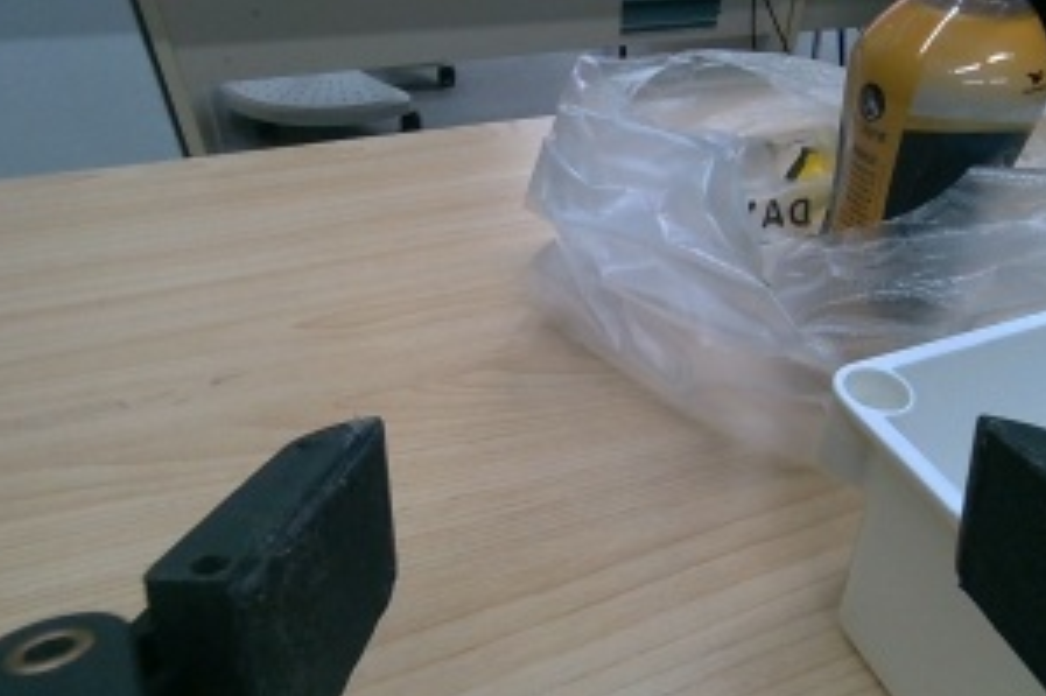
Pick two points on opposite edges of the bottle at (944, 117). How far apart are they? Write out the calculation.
Physical size ≈ 5.4 cm
Opposite edges: (843, 103), (1030, 129)
Size in pixels = √((1030 − 843)² + (129 − 103)²) = 189 px
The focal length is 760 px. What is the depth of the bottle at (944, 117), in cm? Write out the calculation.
Distance from the camera = focal length × physical size / size in pixels = 760 × 5.4 / 189 = 21.7 cm
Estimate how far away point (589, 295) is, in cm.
26.5
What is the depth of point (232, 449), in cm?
26.4
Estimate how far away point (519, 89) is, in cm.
210.7
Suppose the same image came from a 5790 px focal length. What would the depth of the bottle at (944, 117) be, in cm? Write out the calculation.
Distance from the camera = focal length × physical size / size in pixels = 5790 × 5.4 / 189 = 165.4 cm
